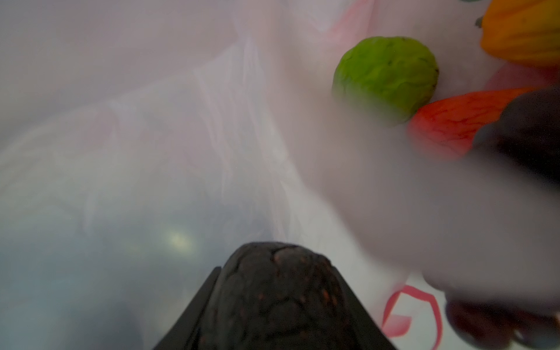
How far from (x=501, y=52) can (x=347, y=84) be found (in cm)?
8.8

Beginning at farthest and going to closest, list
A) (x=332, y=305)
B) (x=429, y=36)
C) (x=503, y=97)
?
(x=429, y=36) > (x=503, y=97) > (x=332, y=305)

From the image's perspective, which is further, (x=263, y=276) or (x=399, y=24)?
(x=399, y=24)

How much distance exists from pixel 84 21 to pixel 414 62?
43.9 cm

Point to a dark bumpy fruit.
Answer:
(279, 290)

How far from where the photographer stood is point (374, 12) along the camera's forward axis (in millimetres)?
183

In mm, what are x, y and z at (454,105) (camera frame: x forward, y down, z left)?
(123, -37, -114)

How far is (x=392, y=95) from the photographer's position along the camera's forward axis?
5.10 inches

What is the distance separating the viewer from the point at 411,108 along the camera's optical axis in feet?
0.445

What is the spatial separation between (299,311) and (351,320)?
0.018 meters

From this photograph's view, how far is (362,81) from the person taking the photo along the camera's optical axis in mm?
136

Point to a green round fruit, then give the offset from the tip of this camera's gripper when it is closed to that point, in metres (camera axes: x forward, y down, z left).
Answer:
[386, 77], offset (0.031, -0.106, -0.073)

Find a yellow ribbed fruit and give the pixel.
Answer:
(524, 33)

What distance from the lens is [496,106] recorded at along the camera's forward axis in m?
0.110

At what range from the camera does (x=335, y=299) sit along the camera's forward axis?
0.069 metres

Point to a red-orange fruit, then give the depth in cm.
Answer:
[448,124], 12.2 cm

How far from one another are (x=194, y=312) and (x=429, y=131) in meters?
0.161

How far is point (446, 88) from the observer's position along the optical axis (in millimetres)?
144

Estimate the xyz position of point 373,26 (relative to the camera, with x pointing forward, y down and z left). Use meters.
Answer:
(0.185, -0.126, -0.095)

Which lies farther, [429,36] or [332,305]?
[429,36]

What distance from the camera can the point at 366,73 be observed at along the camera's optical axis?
133 millimetres
